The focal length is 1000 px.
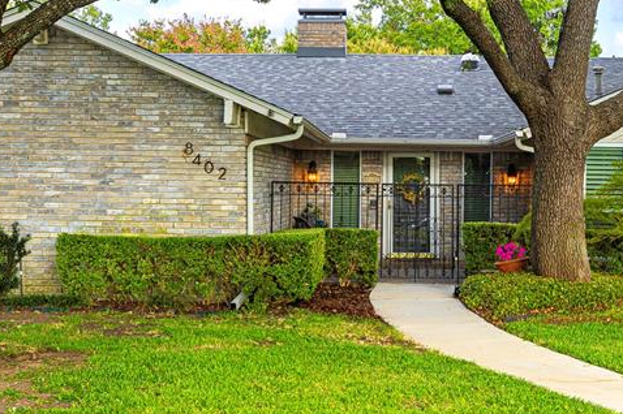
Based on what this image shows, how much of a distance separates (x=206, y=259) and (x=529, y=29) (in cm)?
588

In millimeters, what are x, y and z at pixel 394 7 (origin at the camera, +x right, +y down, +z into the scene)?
(3516, -8487, 42209)

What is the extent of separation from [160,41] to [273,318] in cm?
3242

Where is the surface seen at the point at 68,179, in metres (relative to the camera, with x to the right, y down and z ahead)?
(-3.72, -0.44, 15.87)

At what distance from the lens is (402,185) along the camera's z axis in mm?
20115

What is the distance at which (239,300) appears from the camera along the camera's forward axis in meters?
13.9

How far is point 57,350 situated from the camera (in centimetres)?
1059

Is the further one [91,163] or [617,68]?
[617,68]

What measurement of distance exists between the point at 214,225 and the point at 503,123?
24.7ft

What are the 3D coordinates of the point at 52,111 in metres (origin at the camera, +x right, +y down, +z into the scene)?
(-3.97, -1.48, 15.87)

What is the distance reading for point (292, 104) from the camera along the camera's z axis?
2139cm

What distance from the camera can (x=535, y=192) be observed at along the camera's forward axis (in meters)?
15.0

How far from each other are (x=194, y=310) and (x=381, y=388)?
579cm

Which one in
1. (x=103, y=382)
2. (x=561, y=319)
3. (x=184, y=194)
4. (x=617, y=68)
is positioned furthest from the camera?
(x=617, y=68)

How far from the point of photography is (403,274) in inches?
771

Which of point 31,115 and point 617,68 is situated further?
point 617,68

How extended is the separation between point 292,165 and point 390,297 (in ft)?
18.0

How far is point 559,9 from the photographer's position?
1467 inches

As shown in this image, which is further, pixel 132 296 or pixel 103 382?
pixel 132 296

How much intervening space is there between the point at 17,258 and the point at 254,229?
141 inches

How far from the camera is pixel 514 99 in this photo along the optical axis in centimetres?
1485

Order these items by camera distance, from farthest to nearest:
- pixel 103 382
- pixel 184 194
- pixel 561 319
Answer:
pixel 184 194
pixel 561 319
pixel 103 382

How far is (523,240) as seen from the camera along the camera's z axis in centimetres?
1659
